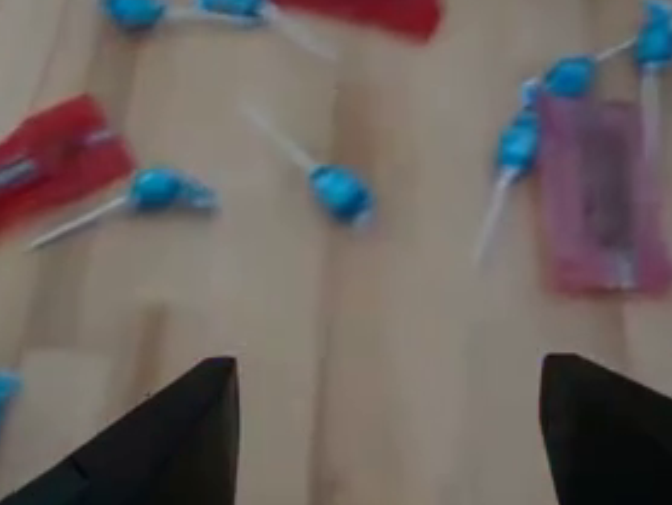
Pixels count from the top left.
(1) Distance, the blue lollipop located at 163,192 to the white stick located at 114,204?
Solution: Around 2.9 cm
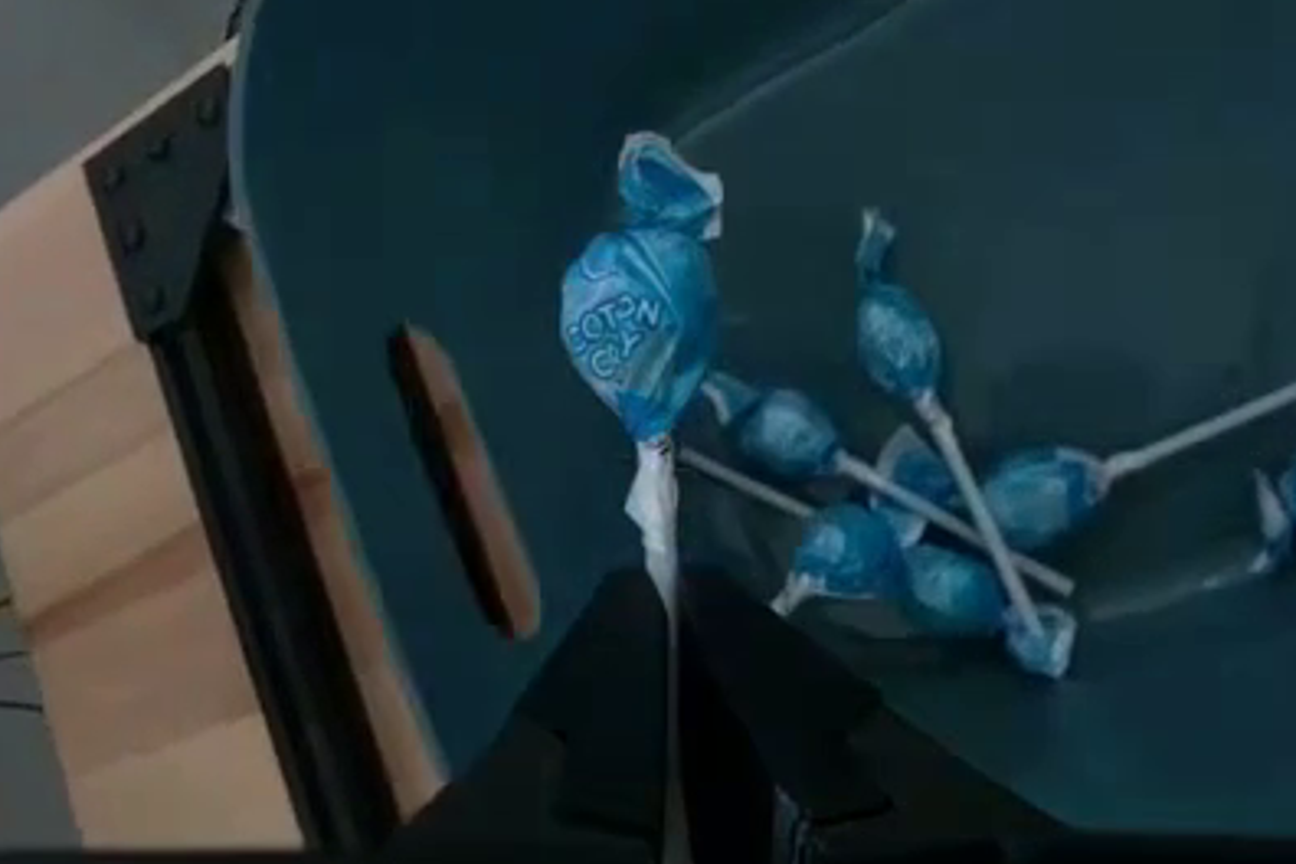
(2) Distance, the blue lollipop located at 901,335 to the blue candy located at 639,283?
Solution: Around 12.7 cm
